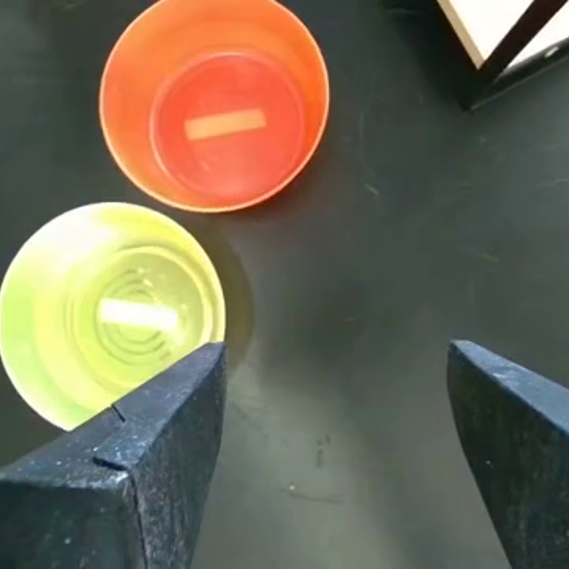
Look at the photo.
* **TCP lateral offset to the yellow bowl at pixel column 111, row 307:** Left 0.120 m
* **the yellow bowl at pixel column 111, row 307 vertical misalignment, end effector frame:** Down 0.063 m
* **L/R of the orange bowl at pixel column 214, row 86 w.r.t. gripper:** Left
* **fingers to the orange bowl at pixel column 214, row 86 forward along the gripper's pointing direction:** 0.228 m
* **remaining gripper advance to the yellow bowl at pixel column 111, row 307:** 0.179 m
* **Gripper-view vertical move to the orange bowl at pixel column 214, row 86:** Up
